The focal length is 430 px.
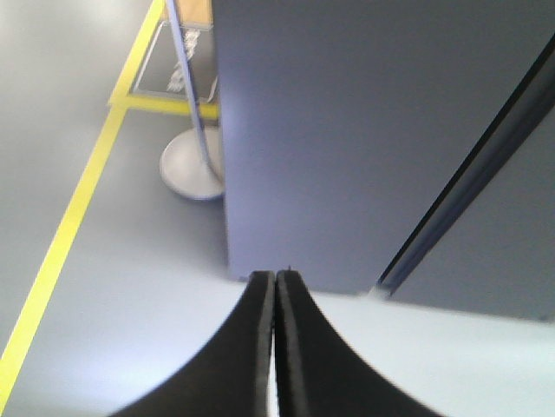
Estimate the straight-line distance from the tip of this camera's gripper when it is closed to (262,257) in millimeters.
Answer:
887

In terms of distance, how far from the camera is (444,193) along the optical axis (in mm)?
780

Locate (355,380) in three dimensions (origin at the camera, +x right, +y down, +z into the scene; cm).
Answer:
(1.2, 2.9, 6.9)

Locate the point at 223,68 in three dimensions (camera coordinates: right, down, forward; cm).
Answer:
(-7.1, -16.3, 54.2)

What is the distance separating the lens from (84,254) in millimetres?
1188

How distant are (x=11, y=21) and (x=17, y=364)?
4.458 feet

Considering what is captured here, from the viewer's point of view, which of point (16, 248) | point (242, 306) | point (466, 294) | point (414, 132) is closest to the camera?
point (242, 306)

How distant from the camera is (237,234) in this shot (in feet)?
3.01

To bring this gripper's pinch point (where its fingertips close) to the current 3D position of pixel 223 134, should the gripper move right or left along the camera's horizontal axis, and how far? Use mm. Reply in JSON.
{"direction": "left", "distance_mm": 86}

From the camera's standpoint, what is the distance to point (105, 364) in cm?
103.6

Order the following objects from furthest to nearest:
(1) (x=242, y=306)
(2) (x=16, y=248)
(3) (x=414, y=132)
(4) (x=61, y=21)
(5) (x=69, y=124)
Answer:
(4) (x=61, y=21)
(5) (x=69, y=124)
(2) (x=16, y=248)
(3) (x=414, y=132)
(1) (x=242, y=306)

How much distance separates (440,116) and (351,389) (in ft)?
1.88

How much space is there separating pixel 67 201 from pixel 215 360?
134.8 cm

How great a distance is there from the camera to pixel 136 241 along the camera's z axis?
3.972 feet

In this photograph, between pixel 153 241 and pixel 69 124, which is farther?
pixel 69 124

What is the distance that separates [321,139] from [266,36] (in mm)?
191

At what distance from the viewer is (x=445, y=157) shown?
64.9 cm

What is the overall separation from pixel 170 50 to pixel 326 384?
1.72m

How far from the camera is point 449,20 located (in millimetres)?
466

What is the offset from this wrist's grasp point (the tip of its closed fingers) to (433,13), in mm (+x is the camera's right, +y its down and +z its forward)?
(164, -227, 341)

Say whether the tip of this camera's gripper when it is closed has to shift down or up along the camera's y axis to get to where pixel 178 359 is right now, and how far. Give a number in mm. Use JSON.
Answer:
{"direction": "down", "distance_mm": 363}

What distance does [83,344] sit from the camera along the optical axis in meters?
1.06

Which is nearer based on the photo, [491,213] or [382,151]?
[382,151]

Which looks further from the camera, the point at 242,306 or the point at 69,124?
the point at 69,124

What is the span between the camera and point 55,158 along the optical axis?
1.36m

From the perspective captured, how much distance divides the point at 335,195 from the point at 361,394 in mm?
702

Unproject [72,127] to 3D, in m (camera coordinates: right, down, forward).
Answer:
(-0.686, -0.232, 1.427)
